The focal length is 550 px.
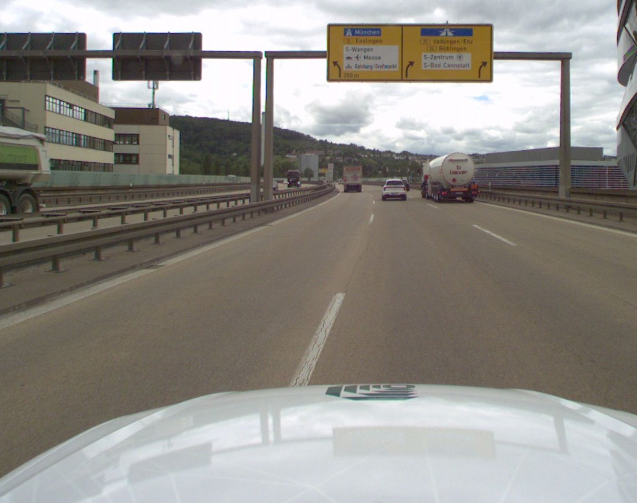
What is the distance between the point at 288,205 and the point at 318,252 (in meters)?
21.1

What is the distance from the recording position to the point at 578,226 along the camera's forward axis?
16.5m

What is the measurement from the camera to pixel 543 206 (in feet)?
88.1

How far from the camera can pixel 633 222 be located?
642 inches

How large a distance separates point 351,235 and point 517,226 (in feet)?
18.6

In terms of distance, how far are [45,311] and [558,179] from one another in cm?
2422

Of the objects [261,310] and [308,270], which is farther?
[308,270]

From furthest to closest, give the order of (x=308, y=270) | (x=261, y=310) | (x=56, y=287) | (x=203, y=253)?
(x=203, y=253) → (x=308, y=270) → (x=56, y=287) → (x=261, y=310)

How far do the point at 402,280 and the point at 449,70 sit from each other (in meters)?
19.6

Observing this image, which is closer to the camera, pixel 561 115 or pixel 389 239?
pixel 389 239

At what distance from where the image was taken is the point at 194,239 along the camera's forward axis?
14.5m

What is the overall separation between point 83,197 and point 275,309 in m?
36.6

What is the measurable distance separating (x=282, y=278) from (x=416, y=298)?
2.54 meters

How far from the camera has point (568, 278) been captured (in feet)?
26.5

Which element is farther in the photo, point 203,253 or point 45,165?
point 45,165

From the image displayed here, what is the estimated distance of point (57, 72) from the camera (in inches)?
1106

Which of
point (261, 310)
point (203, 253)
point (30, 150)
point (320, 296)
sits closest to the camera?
point (261, 310)

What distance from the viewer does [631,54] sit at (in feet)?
240

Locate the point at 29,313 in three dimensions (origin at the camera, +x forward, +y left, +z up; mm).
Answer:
(7094, 3462, -697)

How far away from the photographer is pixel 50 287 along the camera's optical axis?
8368 mm

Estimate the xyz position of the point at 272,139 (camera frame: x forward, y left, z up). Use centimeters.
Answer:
(2678, 218, 548)

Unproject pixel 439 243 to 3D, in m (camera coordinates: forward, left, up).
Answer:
(12.97, -2.94, 0.21)

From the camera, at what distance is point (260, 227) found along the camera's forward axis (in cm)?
1894
